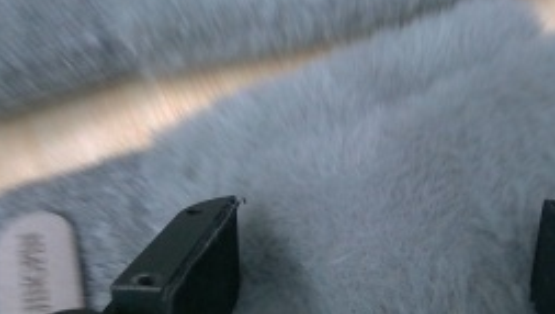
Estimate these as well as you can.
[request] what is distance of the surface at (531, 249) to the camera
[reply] 3.3 inches
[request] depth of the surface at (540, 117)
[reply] 4.1 inches
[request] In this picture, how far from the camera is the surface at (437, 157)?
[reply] 4.1 inches
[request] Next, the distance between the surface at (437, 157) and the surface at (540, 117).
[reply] 1.1 inches
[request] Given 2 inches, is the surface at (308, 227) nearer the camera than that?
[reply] no
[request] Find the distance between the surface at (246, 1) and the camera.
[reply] 5.3 inches
